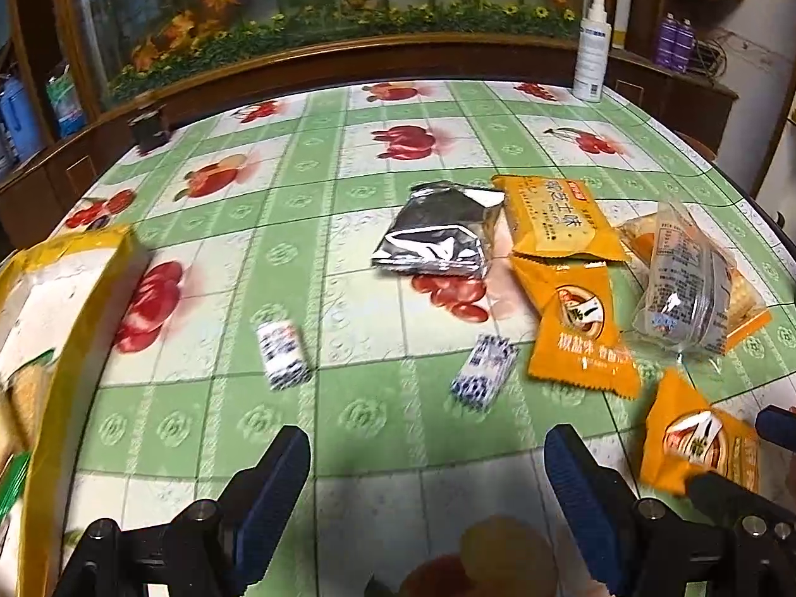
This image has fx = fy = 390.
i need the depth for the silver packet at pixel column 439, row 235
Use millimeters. about 224 mm
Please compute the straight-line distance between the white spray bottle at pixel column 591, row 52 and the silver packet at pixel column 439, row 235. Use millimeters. about 462 mm
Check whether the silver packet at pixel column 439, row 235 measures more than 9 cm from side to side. no
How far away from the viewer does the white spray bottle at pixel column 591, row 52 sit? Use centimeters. about 42 cm
